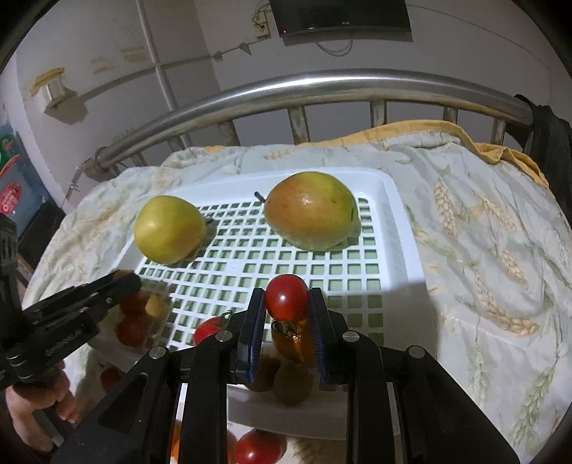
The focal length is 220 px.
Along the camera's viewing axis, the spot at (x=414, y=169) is 24.9 centimeters out.
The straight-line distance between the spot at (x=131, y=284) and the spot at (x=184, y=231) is 7.4 centimeters.
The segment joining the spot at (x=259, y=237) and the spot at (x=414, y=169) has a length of 22.2 centimeters.
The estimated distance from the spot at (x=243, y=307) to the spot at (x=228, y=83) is 150.8 centimeters.
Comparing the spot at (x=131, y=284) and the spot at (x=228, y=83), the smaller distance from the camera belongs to the spot at (x=131, y=284).
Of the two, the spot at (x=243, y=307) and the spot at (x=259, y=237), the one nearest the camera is the spot at (x=243, y=307).
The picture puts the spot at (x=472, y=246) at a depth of 15.9 centimeters.
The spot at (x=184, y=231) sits 20.0 centimeters from the camera.
